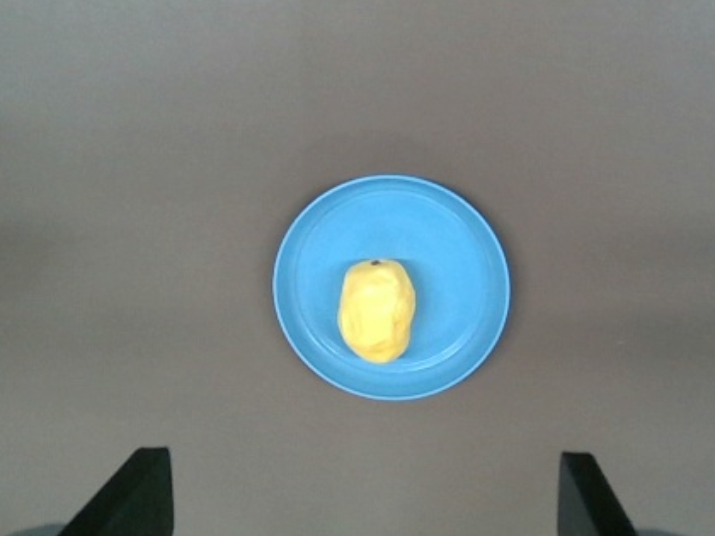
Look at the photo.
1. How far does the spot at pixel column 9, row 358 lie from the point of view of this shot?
646 mm.
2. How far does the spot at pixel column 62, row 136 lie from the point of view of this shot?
578 mm.
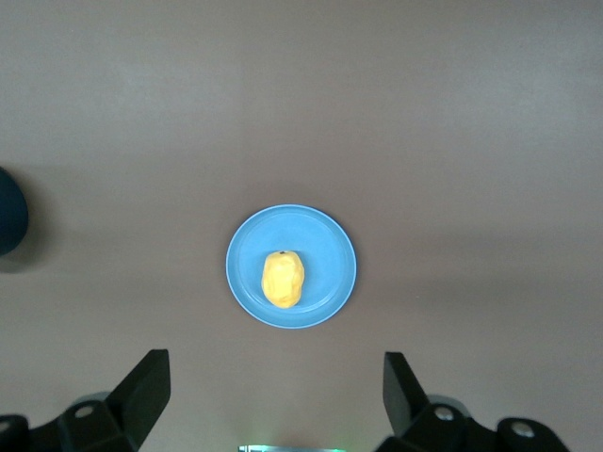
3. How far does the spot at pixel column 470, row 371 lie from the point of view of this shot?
600 mm.
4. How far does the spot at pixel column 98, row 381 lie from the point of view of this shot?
640 mm.
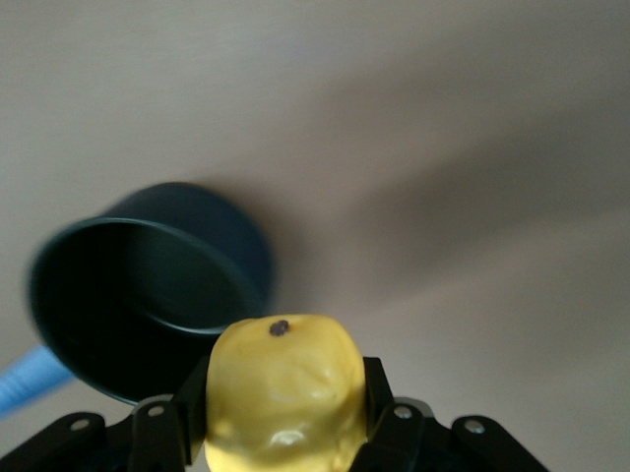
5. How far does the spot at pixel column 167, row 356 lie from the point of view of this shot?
330 mm.
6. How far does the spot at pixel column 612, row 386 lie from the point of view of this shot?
356 mm.
